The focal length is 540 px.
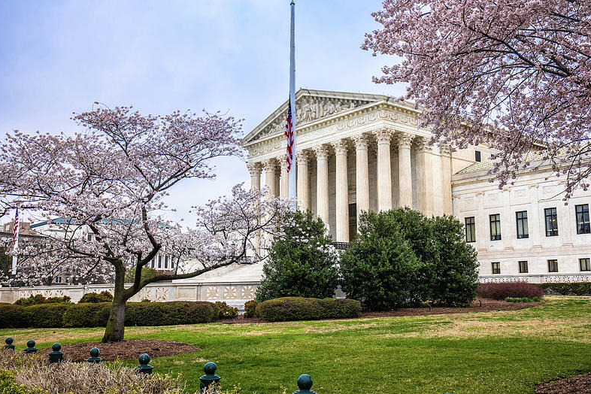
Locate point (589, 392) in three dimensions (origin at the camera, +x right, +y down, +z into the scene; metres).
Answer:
(4.59, 3.04, 8.34)

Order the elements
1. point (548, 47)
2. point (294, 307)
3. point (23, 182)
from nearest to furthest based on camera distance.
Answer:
point (548, 47) → point (23, 182) → point (294, 307)

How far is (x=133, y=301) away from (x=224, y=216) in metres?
14.0

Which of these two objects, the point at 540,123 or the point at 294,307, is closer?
the point at 540,123

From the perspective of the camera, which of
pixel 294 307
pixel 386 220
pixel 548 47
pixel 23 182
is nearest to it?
pixel 548 47

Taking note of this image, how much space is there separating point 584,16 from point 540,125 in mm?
2753

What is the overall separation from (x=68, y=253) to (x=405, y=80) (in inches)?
453

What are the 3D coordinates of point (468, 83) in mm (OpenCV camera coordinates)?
(3397, -2233, 10449)

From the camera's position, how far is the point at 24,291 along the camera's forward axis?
3397 centimetres

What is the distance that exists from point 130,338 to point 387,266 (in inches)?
529

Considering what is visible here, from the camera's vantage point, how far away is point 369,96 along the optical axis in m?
50.7

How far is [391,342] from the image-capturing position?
14.8 metres

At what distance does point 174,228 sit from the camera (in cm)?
1755

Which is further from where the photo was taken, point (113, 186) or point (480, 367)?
point (113, 186)

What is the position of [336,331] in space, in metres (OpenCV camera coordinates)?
(1.37, 4.50, 17.99)

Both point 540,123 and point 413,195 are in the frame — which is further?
point 413,195

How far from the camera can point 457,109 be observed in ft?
34.4

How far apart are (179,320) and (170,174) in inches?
347

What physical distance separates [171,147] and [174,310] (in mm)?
9134

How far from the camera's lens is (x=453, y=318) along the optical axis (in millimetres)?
22097

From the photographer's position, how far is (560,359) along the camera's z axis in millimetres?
11306

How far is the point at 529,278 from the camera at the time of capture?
46.3 metres

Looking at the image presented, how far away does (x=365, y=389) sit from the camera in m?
9.14
